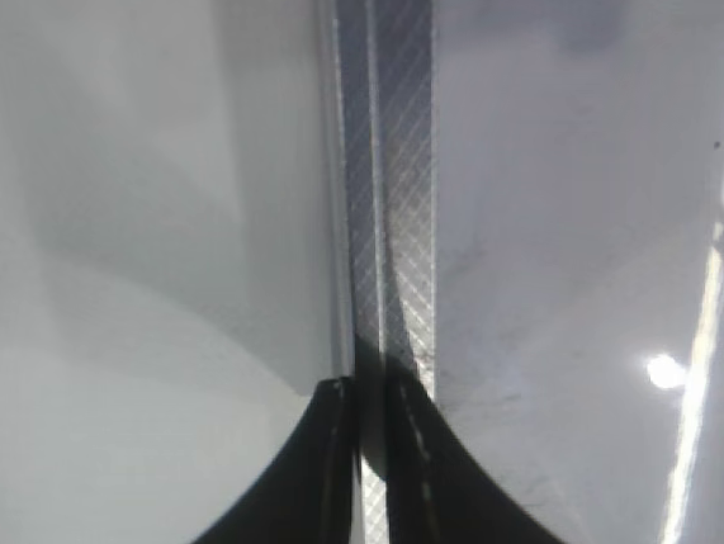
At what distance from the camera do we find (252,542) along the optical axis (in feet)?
0.226

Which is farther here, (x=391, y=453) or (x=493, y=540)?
(x=391, y=453)

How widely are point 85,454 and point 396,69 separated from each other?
95mm

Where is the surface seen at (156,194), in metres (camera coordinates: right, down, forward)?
(-0.036, -0.013, 0.108)

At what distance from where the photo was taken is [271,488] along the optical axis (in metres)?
0.081

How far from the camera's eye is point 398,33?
0.098 meters

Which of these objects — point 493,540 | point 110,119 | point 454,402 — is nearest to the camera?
point 493,540

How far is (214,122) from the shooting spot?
105 mm

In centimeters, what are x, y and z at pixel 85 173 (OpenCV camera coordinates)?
(-4.6, -1.6, 10.4)

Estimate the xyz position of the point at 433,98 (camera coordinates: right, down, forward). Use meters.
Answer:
(0.012, -0.028, 0.102)

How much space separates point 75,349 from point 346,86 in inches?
2.71

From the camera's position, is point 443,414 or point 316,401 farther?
point 443,414

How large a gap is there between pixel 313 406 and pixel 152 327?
0.118ft

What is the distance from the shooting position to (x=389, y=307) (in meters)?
0.115

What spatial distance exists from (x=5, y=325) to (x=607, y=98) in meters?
0.113

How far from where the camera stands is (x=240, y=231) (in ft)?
0.373

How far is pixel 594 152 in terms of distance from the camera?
0.366 ft

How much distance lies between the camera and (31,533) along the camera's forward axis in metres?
0.130

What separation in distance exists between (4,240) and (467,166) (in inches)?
3.12

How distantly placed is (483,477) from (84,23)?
0.290ft

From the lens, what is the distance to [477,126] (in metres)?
0.105

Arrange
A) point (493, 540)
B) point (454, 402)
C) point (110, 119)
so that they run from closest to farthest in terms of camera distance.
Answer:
1. point (493, 540)
2. point (110, 119)
3. point (454, 402)

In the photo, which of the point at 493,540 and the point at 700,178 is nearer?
the point at 493,540
